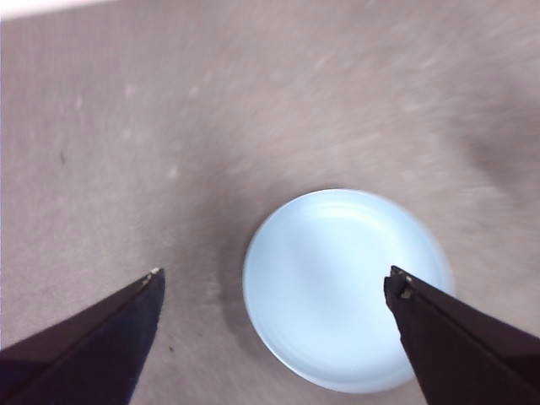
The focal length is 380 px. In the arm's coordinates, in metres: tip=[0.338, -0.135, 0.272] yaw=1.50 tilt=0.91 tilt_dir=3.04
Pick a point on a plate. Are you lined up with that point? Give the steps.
Plate: pixel (321, 255)
Going straight down, the gripper lands at: (269, 388)
Gap right in the image ≈ 0.054 m
Gap up in the image ≈ 0.124 m
Image right, in the arm's axes = (cos(yaw), sin(yaw)) = (cos(1.50), sin(1.50)) = (0.071, 0.997)
Image up, in the arm's axes = (-sin(yaw), cos(yaw)) = (-0.997, 0.071)
Move = gap right × image right + gap up × image up = 0.054 × (0.071, 0.997) + 0.124 × (-0.997, 0.071) = (-0.120, 0.063) m
New position = tip + move = (0.338, -0.135) + (-0.120, 0.063) = (0.218, -0.072) m
Distance to move = √((-0.120)² + 0.063²) = 0.136 m
Lined up (within 0.02 m)? 0.136 ≥ 0.02, so no
